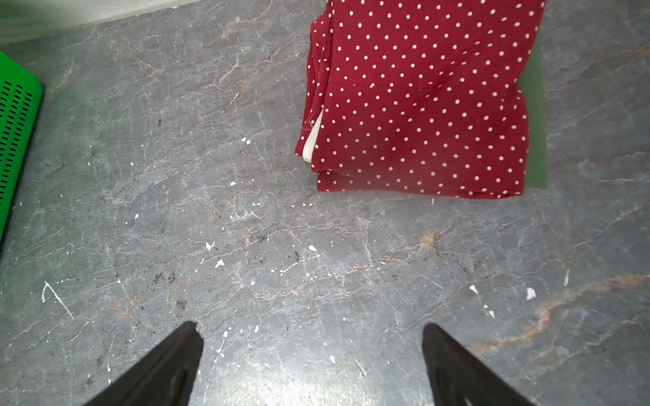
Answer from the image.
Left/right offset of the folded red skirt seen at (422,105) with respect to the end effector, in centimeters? Estimate: 9.3 centimeters to the right.
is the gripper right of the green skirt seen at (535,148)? no
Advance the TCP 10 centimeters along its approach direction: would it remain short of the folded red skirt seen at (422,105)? yes
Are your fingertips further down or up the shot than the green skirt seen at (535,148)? The fingertips are further down in the shot.
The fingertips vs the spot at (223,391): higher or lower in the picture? The fingertips are higher in the picture.
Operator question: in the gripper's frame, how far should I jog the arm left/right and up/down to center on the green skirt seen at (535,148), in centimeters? Shift 22.0 centimeters to the right and 3.3 centimeters up.
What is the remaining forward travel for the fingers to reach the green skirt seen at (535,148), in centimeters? That'd be 16.5 centimeters.
